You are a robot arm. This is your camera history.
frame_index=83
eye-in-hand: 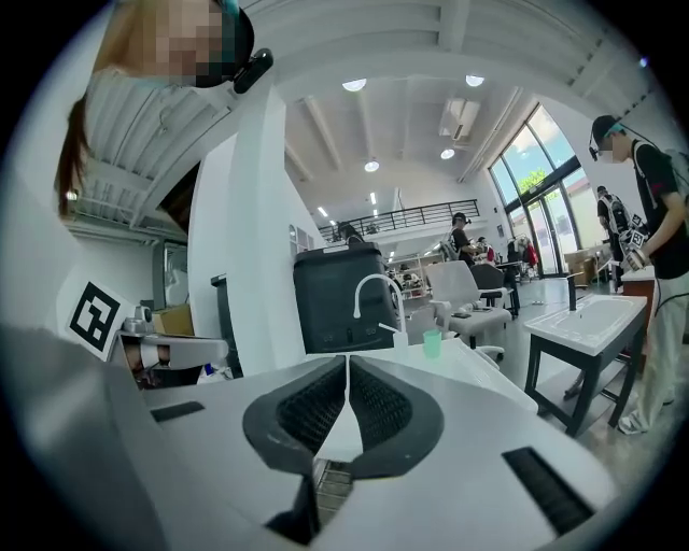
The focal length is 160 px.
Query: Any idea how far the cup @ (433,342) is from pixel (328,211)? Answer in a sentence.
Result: The vector from the cup @ (433,342) to pixel (328,211) has a length of 6.60 m.
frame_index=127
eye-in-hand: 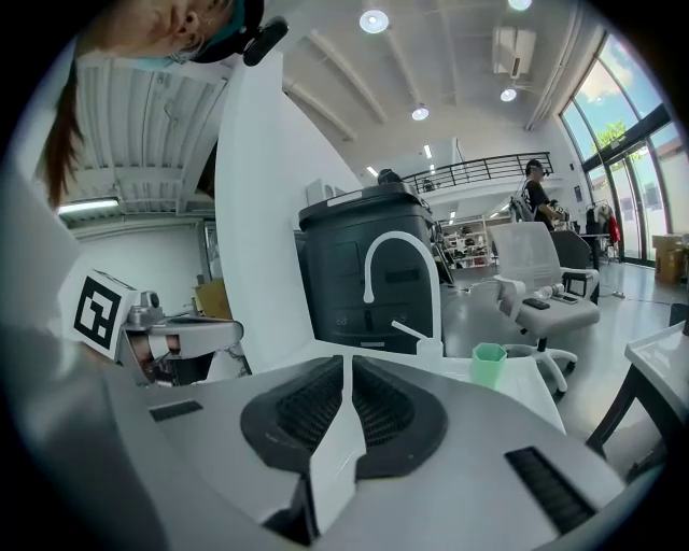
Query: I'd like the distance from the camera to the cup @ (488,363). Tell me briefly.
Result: The cup @ (488,363) lies at roughly 0.23 m from the camera.
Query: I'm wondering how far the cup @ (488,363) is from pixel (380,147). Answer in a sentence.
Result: Taking depth into account, pixel (380,147) and the cup @ (488,363) are 6.33 m apart.
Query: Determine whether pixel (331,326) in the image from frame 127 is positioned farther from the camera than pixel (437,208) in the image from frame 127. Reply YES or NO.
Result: NO
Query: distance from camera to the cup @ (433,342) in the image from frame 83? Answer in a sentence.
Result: The scene depth at the cup @ (433,342) in the image from frame 83 is 0.55 m.
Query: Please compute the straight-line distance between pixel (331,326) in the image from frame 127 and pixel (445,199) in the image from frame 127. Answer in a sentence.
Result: The 3D distance between pixel (331,326) in the image from frame 127 and pixel (445,199) in the image from frame 127 comes to 5.57 m.
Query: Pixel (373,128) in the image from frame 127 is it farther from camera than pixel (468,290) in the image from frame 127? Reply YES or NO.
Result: YES
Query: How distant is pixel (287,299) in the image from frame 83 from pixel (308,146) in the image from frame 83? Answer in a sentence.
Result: The real-world distance between pixel (308,146) in the image from frame 83 and pixel (287,299) in the image from frame 83 is approximately 5.72 m.
